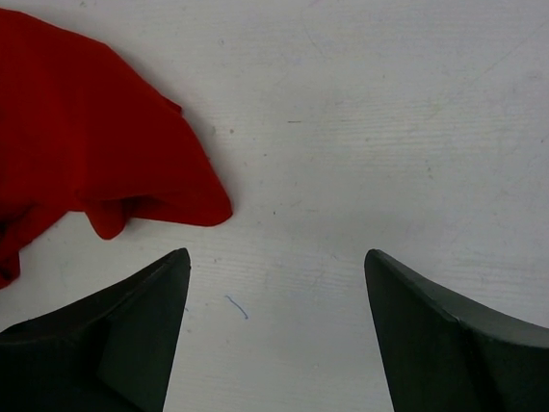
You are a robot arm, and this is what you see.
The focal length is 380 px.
Operator: Distance between the shirt at [169, 173] and pixel [431, 388] please
Roughly is fine.
Robot: About 21 centimetres.
Operator: Give me the depth of the shirt at [169, 173]. Roughly is fine.
Robot: About 26 centimetres.
Operator: Depth estimate for pixel [228, 197], please. Roughly is fine.
Robot: About 28 centimetres.
Operator: Let me check the distance from pixel [27, 328] to pixel [384, 51]. Roughly is fine.
Robot: About 25 centimetres.
Operator: Is the camera closer to pixel [161, 397] than to pixel [384, 51]? Write 1 for yes and 0 for no.
Robot: 1
Operator: i need the depth for pixel [431, 388]
Roughly is fine.
Robot: About 9 centimetres.
